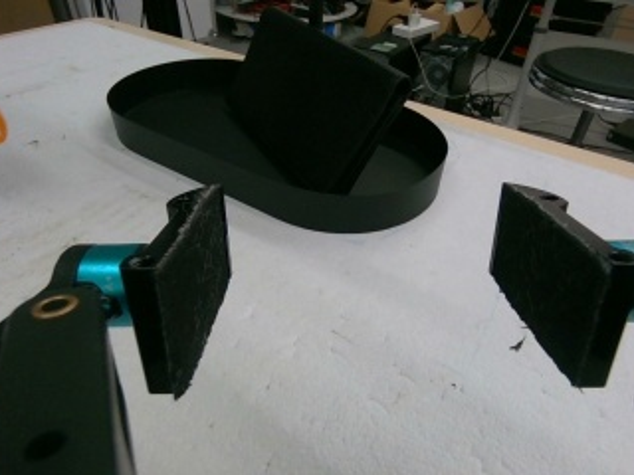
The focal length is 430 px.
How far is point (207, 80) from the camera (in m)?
0.43
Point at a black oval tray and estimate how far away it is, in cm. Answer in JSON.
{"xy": [177, 125], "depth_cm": 38.0}
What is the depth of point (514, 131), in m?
0.42
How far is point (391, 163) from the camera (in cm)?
34.4
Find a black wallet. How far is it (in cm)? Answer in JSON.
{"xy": [316, 97], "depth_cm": 30.7}
